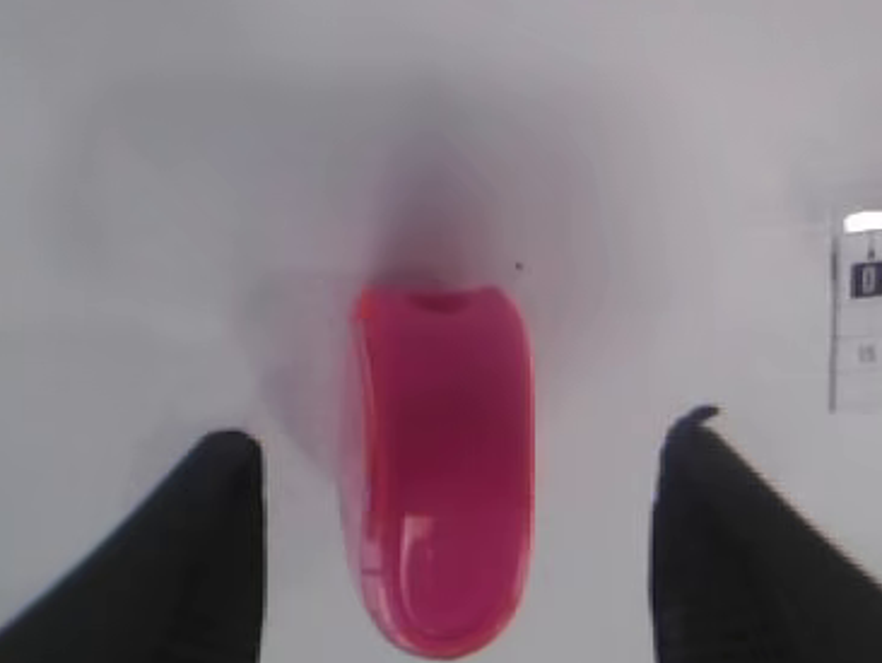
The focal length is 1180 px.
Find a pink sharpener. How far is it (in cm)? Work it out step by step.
Pixel: (442, 444)
Edges: (437, 292), (437, 656)
Size in pixels = 656 − 292 = 364 px
Actual size ≈ 4.0 cm
Distance from the camera = focal length × actual size / size in pixels = 1180 × 4.0 / 364 = 13.0 cm
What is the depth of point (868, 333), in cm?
16.5
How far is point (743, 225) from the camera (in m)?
0.163
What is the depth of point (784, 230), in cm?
16.4
